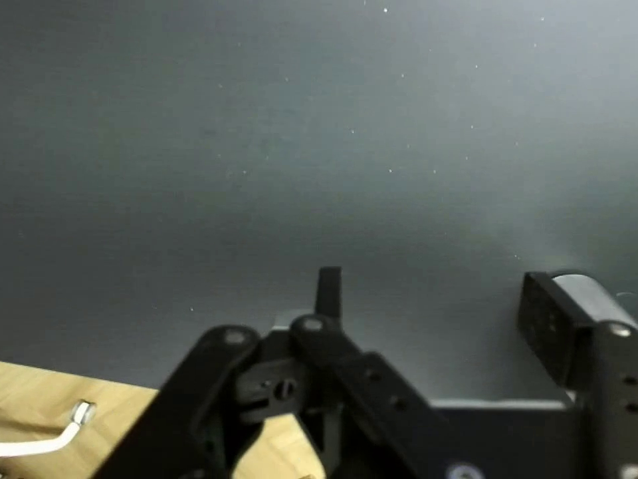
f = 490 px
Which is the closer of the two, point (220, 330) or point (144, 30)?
point (220, 330)

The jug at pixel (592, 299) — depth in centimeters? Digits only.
47.3

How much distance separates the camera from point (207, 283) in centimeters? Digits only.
56.4

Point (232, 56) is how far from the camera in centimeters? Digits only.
46.9

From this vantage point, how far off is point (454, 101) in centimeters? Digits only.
46.9

